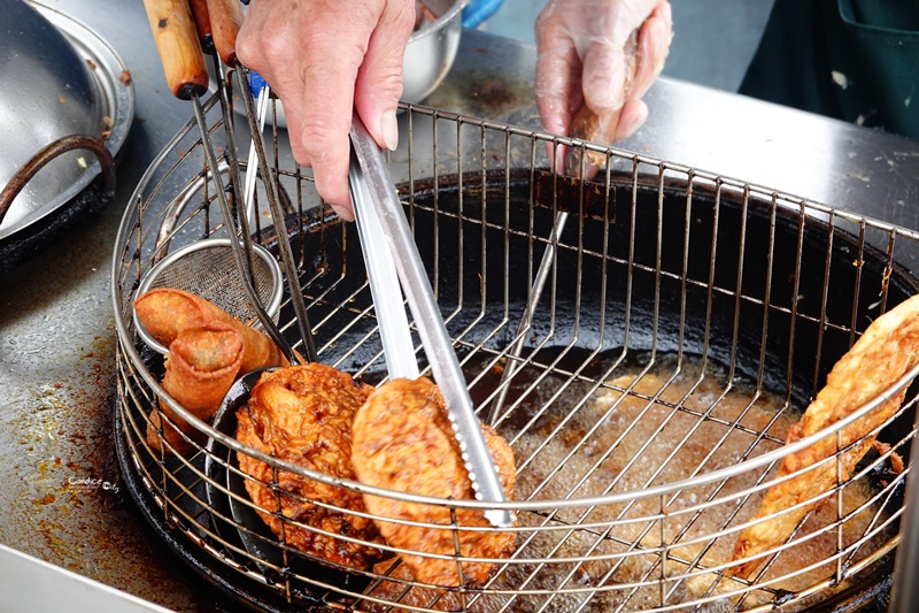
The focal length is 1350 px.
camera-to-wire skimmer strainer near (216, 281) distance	88 cm.
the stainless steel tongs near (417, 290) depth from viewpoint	66 cm.
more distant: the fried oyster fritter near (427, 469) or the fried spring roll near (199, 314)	The fried spring roll.
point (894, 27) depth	112 cm.
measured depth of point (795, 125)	102 cm.
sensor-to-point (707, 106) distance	104 cm.
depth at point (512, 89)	109 cm.
